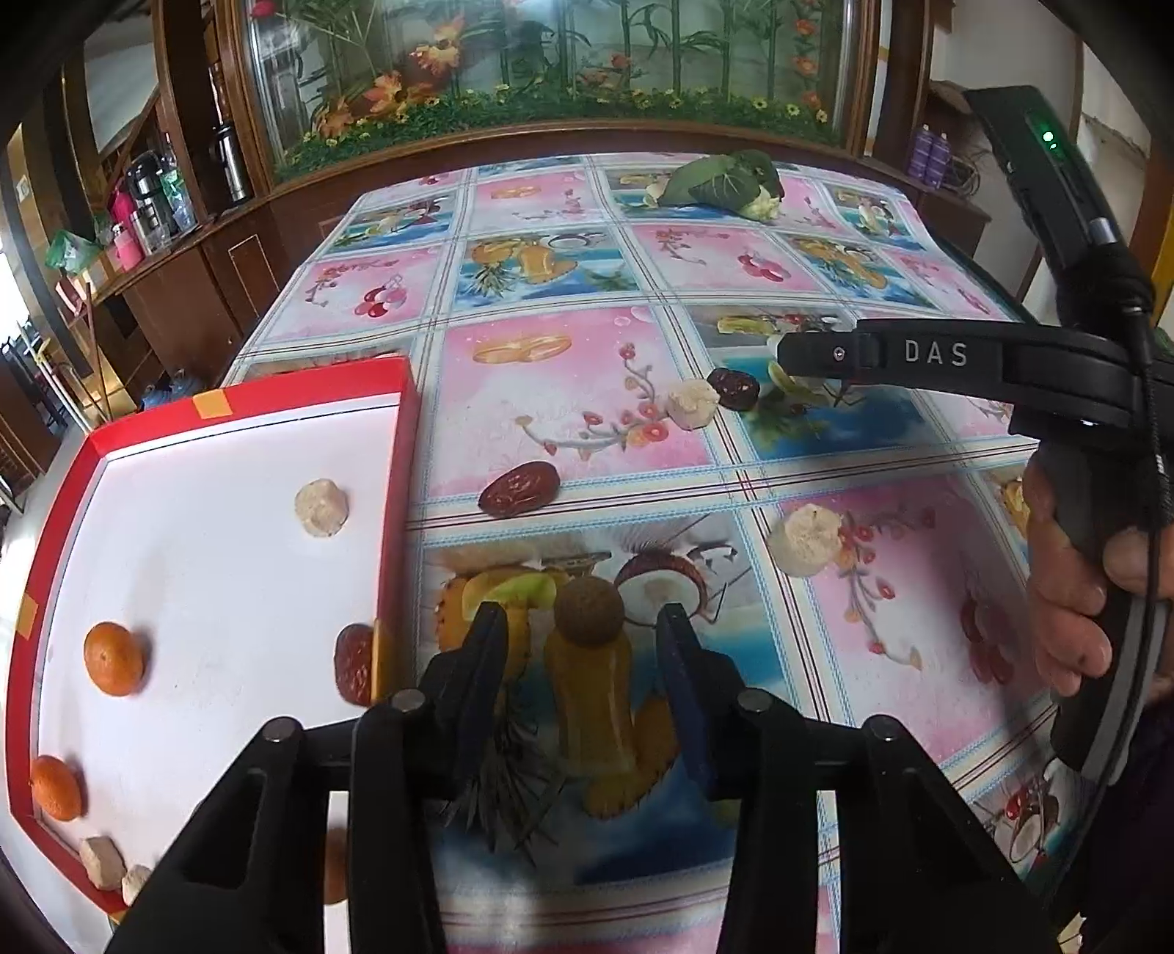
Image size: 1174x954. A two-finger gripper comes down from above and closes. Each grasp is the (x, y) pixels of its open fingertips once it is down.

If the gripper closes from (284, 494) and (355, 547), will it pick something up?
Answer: Yes

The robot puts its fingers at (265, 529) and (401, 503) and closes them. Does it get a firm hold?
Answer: No

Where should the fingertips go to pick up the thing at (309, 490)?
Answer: [[285, 545], [364, 482]]

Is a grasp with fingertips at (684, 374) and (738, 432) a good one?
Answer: Yes

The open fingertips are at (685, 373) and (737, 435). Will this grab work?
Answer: Yes

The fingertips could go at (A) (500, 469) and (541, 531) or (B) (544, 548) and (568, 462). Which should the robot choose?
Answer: A

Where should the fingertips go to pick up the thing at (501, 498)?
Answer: [[484, 455], [567, 547]]

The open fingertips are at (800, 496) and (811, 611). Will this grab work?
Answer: Yes

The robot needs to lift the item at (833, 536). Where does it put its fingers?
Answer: [[754, 512], [846, 586]]

